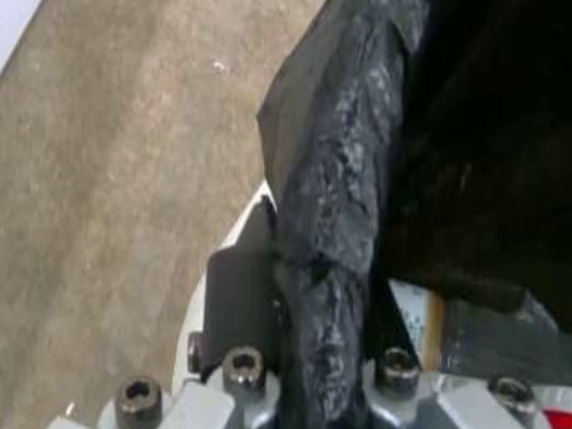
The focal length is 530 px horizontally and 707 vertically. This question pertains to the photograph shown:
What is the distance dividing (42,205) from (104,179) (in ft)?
0.225

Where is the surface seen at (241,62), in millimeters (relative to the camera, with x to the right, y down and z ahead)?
(-60, -148, 695)

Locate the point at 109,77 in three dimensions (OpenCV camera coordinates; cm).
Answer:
(-21.4, -12.4, 62.5)

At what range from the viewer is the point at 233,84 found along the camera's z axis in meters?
0.677

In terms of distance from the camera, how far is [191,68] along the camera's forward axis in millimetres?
668

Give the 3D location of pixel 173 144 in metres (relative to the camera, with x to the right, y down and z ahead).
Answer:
(-0.133, -0.060, 0.610)

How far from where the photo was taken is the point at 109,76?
62.7 cm

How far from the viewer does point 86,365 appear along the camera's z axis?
478mm

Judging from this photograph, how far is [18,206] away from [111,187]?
0.096 metres

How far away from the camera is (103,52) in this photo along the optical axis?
63.9 cm

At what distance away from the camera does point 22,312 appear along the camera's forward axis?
1.580 feet

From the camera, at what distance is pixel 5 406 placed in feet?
1.455

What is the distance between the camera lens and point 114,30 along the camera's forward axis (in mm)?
659

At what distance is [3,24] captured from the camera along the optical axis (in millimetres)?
544
